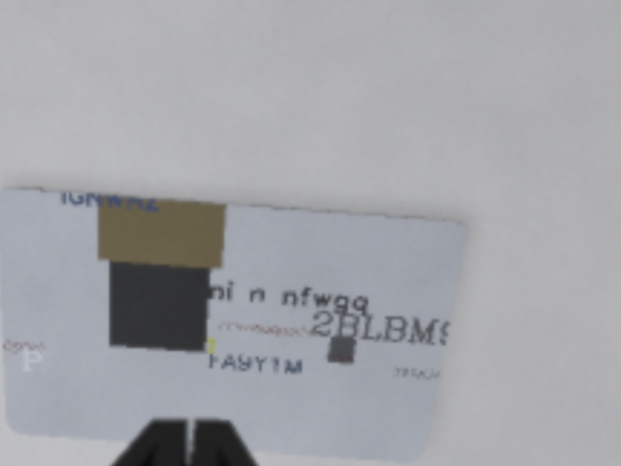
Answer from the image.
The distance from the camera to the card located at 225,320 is 17 cm.
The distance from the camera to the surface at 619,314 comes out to 17 cm.
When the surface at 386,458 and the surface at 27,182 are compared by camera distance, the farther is the surface at 386,458.
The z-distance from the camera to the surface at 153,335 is 17 cm.
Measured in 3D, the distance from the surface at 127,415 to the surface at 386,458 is 5 cm.
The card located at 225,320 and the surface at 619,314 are 7 cm apart.
